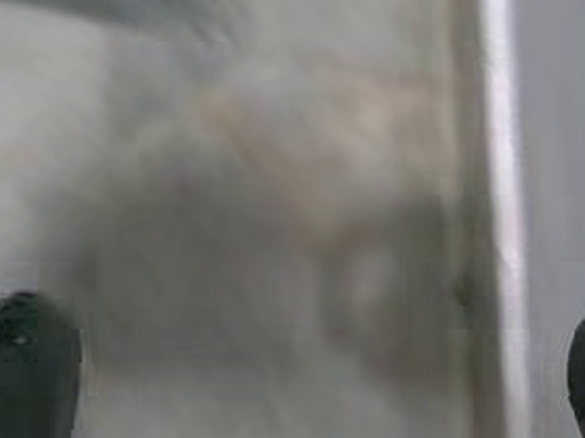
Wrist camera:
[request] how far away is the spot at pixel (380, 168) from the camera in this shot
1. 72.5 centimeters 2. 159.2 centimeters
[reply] 1
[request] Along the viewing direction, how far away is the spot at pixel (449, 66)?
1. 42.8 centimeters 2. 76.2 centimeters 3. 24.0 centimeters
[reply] 2
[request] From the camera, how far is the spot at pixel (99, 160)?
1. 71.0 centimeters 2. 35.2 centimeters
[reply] 1
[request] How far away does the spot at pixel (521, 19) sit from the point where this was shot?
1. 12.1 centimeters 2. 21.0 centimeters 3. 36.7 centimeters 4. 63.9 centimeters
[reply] 4
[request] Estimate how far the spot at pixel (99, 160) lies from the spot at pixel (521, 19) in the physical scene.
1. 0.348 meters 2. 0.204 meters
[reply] 1
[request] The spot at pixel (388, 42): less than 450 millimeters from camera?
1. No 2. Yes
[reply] 1
